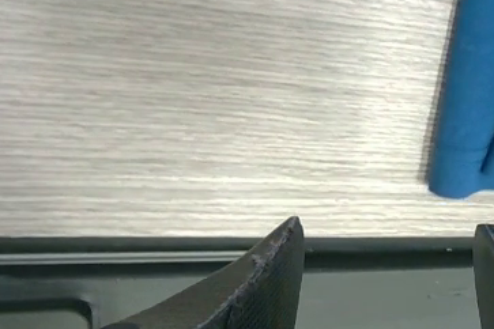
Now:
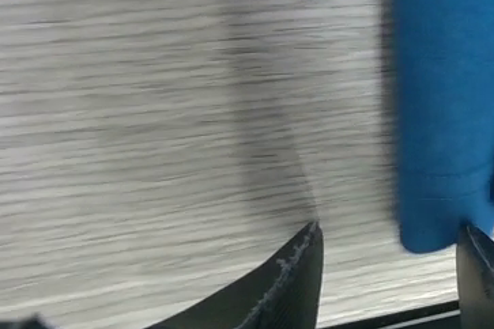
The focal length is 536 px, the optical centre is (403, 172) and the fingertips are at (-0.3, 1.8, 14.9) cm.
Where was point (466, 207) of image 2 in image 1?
[469, 170]
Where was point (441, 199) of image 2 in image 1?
[457, 163]
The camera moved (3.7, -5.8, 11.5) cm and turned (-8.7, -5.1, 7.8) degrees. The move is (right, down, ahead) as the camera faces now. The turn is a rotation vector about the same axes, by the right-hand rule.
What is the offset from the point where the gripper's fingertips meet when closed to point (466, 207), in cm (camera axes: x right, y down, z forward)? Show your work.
Match in image 1: (469, 170)
Lens distortion: small
With the camera's turn undone = (469, 170) rotated by (8.7, 5.1, -7.8) degrees = (513, 75)
Disparity in y = 75 - 207 = -132 px
Pixels from centre = 75 - 172 = -97 px
Depth = (focal length * move down - pixels from centre * move ahead) / disparity = (536 * (-5.8) - (-97) * 11.5) / (-132) = (-3108.8 - (-1115.5)) / (-132) = -1993.3 / (-132) = 15.1 cm
Right of the camera = (x - centre x) * depth / focal length = (466 - 403) * 15.1 / 536 = 1.8 cm
Down from the camera = (y - centre y) * depth / focal length = (207 - 172) * 15.1 / 536 = 1.0 cm
Offset = (right, down, depth) - fingertips = (1.8, 1.0, 15.1) - (-0.3, 1.8, 14.9) = (2.1, -0.8, 0.2) cm
Would the fingertips close on that exact spot? maybe
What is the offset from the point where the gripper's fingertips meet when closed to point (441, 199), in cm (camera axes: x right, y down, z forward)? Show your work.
Match in image 1: (457, 163)
Lens distortion: small
With the camera's turn undone = (457, 163) rotated by (8.7, 5.1, -7.8) degrees = (499, 69)
Disparity in y = 69 - 199 = -130 px
Pixels from centre = 69 - 172 = -103 px
Depth = (focal length * move down - pixels from centre * move ahead) / disparity = (536 * (-5.8) - (-103) * 11.5) / (-130) = (-3108.8 - (-1184.5)) / (-130) = -1924.3 / (-130) = 14.8 cm
Right of the camera = (x - centre x) * depth / focal length = (441 - 403) * 14.8 / 536 = 1.0 cm
Down from the camera = (y - centre y) * depth / focal length = (199 - 172) * 14.8 / 536 = 0.7 cm
Offset = (right, down, depth) - fingertips = (1.0, 0.7, 14.8) - (-0.3, 1.8, 14.9) = (1.3, -1.1, -0.1) cm
Would the fingertips close on that exact spot? maybe
